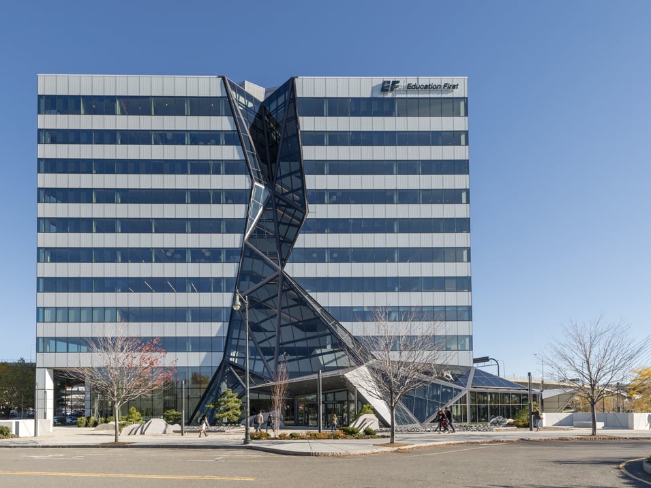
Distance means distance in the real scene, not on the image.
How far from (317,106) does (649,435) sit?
38617mm

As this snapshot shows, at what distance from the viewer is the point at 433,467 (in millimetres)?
23542

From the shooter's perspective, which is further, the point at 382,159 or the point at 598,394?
the point at 382,159

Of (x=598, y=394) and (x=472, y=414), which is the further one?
(x=472, y=414)

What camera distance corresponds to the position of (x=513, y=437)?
42297mm

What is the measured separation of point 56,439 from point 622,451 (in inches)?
1314

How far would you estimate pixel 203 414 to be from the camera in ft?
203

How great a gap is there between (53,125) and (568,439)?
2007 inches

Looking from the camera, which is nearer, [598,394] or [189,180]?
[598,394]

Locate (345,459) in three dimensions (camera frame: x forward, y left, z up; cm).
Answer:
(2761, -81, -856)

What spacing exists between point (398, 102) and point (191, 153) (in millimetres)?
19860

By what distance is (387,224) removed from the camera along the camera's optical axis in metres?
63.6

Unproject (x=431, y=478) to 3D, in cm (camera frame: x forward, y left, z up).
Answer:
(2034, -310, -688)

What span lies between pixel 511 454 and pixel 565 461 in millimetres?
4167

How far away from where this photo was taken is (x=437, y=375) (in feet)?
178

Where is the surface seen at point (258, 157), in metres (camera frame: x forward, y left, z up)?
(65.63, 6.32, 8.22)

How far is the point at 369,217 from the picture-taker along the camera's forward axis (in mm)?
63619

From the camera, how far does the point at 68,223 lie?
208 feet

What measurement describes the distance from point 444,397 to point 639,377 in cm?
2887

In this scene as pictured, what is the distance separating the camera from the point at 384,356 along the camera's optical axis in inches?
1673

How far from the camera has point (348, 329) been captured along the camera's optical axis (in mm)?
62123
